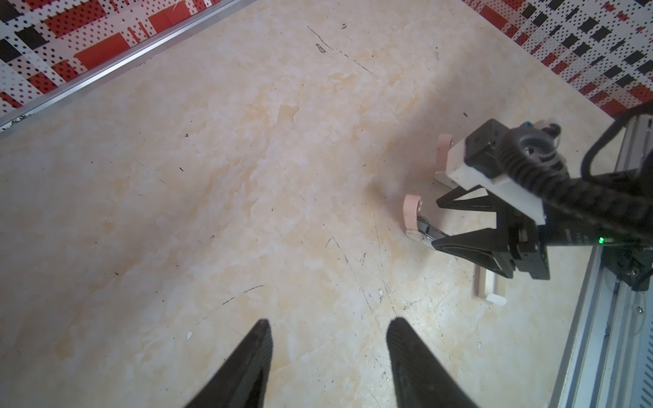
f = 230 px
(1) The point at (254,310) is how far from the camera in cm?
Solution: From the look of it, the point at (254,310) is 27 cm from the camera.
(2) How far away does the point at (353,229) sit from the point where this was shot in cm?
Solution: The depth at the point at (353,229) is 32 cm.
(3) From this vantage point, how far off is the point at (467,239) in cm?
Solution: The camera is separated from the point at (467,239) by 24 cm.
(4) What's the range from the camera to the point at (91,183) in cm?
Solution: The depth of the point at (91,183) is 28 cm.
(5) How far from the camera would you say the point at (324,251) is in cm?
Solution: Relative to the camera, the point at (324,251) sits at a depth of 30 cm.
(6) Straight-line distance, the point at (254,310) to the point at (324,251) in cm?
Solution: The point at (324,251) lies at a distance from the point at (254,310) of about 10 cm.
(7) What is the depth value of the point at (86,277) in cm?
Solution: In this image, the depth of the point at (86,277) is roughly 25 cm.
